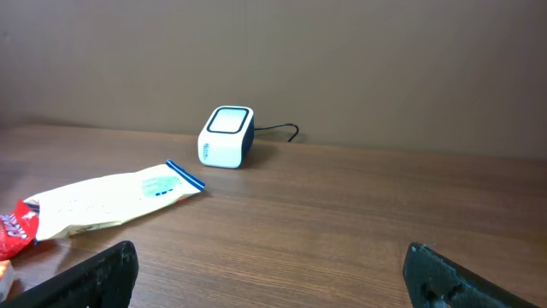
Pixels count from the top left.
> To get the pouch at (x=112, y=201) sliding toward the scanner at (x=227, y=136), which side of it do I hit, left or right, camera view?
left
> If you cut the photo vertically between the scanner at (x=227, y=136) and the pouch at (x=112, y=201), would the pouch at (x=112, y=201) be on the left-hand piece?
yes
